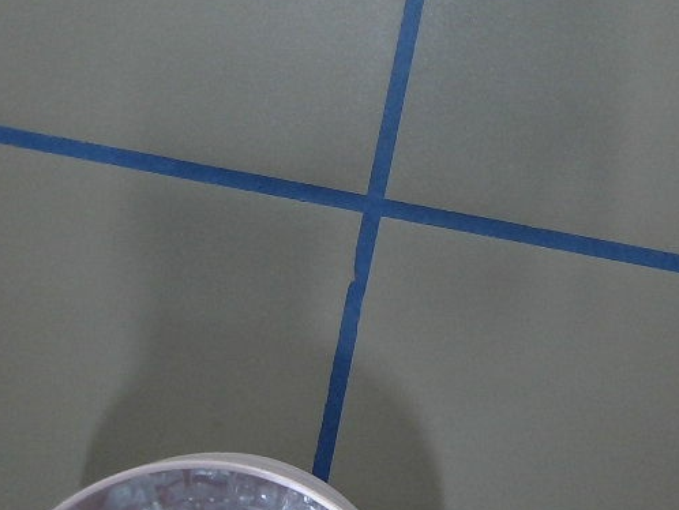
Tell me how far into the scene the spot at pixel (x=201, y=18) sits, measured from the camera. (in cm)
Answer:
approx. 36.4 centimeters
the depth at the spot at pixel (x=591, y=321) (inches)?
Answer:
approx. 13.7 inches
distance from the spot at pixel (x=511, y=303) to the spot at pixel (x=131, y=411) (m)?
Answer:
approx. 0.225 meters
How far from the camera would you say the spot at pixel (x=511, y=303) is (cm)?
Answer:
approx. 35.0 centimeters
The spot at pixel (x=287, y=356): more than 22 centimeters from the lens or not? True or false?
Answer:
true
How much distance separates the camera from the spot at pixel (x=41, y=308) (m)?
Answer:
approx. 0.368 meters
